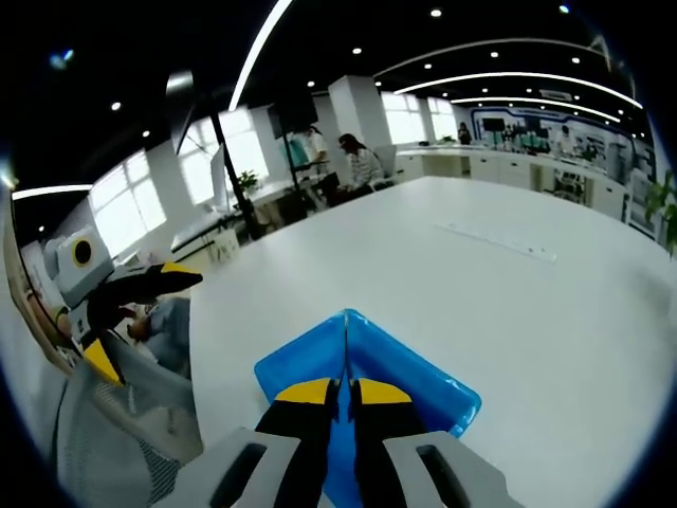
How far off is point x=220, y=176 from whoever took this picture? Roughly 668 millimetres.
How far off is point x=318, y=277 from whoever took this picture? Roughly 413 millimetres.
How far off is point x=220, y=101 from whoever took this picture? Roughly 2703 millimetres.
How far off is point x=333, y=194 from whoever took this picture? Roughly 2420 millimetres.
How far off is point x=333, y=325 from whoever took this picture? Roughly 230 millimetres.
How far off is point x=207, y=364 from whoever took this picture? Roughly 270 millimetres.
